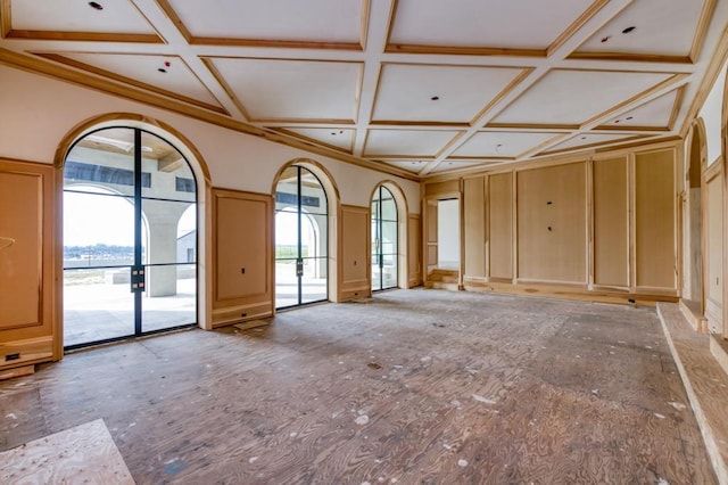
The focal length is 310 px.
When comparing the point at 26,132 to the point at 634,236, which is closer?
the point at 26,132

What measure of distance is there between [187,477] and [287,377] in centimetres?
142

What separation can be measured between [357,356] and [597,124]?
5862 millimetres

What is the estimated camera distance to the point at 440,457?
80.0 inches

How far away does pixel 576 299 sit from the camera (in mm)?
7484

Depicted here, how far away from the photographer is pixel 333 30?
3223 millimetres

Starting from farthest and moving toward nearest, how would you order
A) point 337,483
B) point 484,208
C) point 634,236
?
point 484,208 → point 634,236 → point 337,483

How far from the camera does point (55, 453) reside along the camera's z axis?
2092 mm

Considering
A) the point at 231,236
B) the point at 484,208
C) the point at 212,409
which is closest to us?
the point at 212,409

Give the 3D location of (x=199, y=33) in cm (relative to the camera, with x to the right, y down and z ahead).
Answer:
(-171, -217, 326)

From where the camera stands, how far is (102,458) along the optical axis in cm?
204

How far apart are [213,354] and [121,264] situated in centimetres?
199

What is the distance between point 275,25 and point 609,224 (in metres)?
7.75

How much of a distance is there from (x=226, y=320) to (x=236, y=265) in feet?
3.04

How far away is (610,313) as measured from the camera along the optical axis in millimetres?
6113

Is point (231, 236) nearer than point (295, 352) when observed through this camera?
No

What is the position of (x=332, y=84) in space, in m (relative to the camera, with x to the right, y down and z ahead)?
(-0.43, -2.16, 4.30)

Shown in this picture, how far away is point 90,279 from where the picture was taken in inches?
179

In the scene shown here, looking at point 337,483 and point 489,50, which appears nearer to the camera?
point 337,483

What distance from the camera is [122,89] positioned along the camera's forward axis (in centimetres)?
418

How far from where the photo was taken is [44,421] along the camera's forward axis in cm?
247

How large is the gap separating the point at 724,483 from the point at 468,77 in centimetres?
423

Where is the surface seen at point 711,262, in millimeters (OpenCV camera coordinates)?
(4744, 272, 4285)
